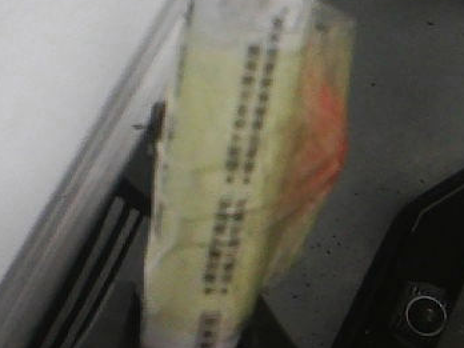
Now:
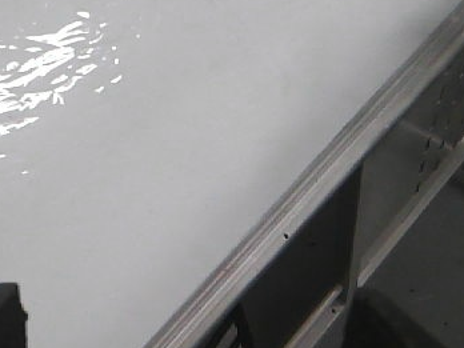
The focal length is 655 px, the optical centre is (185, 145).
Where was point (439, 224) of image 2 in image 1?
out of view
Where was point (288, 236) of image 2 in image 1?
[143, 123]
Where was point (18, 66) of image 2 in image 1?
out of view
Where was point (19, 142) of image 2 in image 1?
out of view
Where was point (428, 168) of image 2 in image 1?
out of view
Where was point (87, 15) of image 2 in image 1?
out of view
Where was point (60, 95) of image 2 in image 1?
out of view
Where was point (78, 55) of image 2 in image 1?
out of view
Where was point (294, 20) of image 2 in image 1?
out of view
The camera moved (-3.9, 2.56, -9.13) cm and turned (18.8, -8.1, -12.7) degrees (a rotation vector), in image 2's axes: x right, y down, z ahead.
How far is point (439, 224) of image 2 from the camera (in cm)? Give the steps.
Same point in image 1: out of view, so can't triangulate
Depth ≈ 119.2 cm
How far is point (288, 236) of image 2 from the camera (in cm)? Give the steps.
Same point in image 1: (143, 123)
Lens distortion: small
With the camera's turn undone = (143, 123) rotated by (-18.8, 8.1, 12.7) degrees = (217, 344)
Shift in y = 344 - 236 = 108 px
Pixels from centre = 344 - 145 = 199 px
Depth = (focal length * move down - pixels from centre * move ahead) / shift = (655 * 2.56 - 199 * (-9.13)) / 108 = (1676.8 - (-1816.87)) / 108 = 3493.67 / 108 = 32.3 cm
